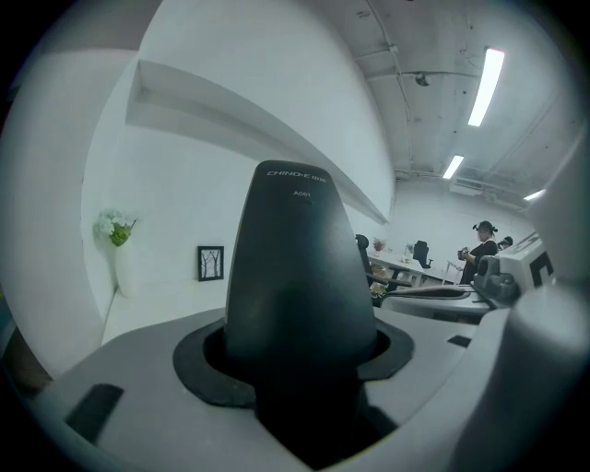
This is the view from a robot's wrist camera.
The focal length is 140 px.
**Question:** how far away is point (187,131) from point (420,269)
[inches]
**Answer:** My estimate is 92.4 in.

**Question:** I need to know: is point (366,213) over 200 in from the camera?
**Answer:** No

**Question:** Is point (171,251) or point (420,269) the nearer one?
**Answer:** That would be point (171,251).

**Question:** Checking: how far is point (187,131) from my camera right now (inches)?
**Answer:** It's about 14.4 in away.

**Question:** Depth to point (294,325), please. [inches]
**Answer:** Roughly 2.5 in.

